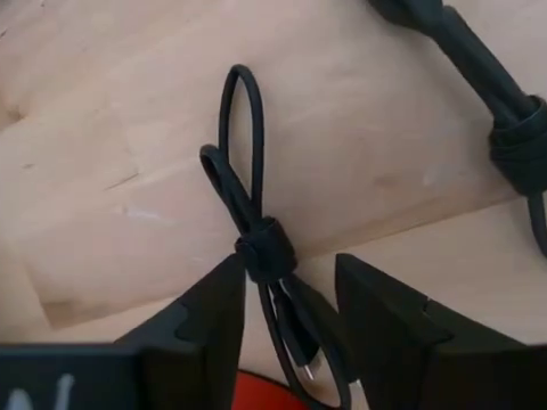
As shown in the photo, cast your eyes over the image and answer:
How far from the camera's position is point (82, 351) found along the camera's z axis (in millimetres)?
34

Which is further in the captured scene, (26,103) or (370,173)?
(26,103)

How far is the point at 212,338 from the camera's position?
0.06 meters

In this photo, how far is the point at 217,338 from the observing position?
0.07m

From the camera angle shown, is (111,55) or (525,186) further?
(111,55)

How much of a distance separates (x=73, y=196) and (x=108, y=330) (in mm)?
63

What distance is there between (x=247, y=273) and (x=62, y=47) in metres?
0.12

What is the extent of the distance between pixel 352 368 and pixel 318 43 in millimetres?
112

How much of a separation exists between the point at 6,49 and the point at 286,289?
151mm

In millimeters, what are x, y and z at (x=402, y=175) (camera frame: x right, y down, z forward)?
(42, -9, 121)

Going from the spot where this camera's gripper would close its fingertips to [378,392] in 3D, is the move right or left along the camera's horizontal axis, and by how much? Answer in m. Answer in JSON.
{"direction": "right", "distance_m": 0.017}

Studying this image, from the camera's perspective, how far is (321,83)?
121 millimetres

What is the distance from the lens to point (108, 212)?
152 mm

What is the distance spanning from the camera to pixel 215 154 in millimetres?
125

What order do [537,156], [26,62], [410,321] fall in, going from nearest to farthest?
1. [410,321]
2. [537,156]
3. [26,62]

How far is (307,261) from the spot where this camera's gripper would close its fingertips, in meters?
0.03

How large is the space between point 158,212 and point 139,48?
0.203 ft

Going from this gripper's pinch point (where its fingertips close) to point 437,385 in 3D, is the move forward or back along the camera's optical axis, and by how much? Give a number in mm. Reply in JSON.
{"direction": "back", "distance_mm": 51}

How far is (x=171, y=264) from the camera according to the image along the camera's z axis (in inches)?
5.87

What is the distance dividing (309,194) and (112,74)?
8.8cm

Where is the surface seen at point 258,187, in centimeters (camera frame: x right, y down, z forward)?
(-0.5, -0.6, 12.5)

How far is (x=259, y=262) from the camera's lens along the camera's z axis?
0.12 m

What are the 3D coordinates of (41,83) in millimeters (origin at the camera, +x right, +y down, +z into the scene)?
(-95, -50, 147)

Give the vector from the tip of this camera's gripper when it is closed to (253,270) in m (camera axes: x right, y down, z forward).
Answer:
(-0.013, 0.002, 0.017)

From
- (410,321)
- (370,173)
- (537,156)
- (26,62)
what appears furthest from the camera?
(26,62)

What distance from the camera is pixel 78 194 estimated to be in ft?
0.50
